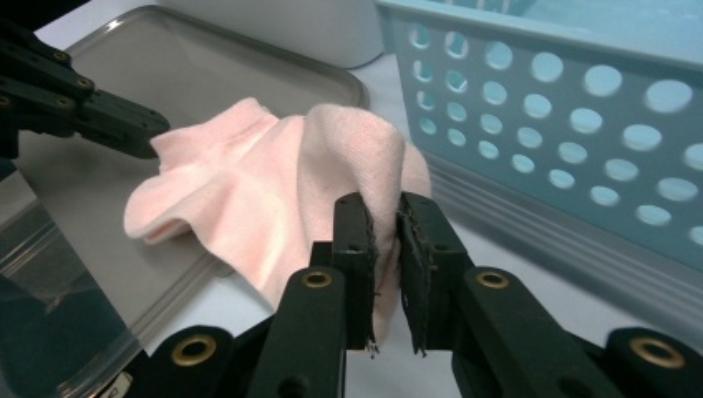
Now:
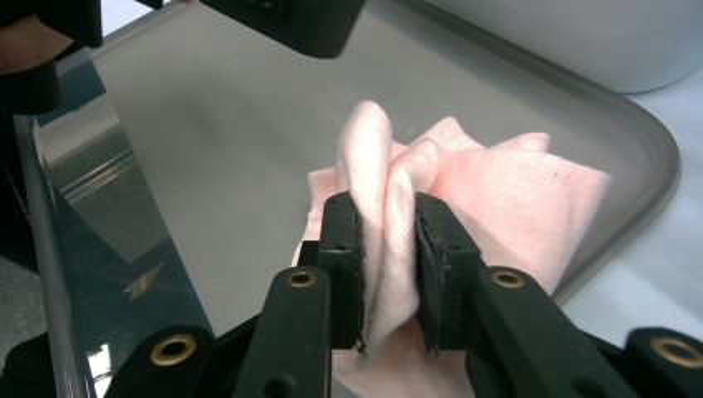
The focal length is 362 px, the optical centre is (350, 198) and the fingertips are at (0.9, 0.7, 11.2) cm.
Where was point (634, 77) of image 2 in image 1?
[347, 56]
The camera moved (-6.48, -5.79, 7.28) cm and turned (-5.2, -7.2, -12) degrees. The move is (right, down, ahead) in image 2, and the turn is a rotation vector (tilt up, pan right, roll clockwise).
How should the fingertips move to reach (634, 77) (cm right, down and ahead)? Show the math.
Match in image 1: (347, 56)
Lens distortion: small
Without the rotation = (347, 56) rotated by (5.2, 7.2, 12) degrees = (428, 22)
Shift in x = 428 − 634 = -206 px
Pixels from centre = 428 − 350 = 78 px
Depth = (focal length × move right − pixels from centre × move ahead) ÷ shift = (362 × (-6.48) − 78 × 7.28) ÷ (-206) = (-2345.76 − 567.84) ÷ (-206) = -2913.6 ÷ (-206) = 14.1 cm
Right of the camera ≈ 11.2 cm
Down from the camera ≈ -4.8 cm
Offset = (right, down, depth) − fingertips = (11.2, -4.8, 14.1) − (0.9, 0.7, 11.2) = (10.3, -5.5, 2.9) cm
Between the fingers? no
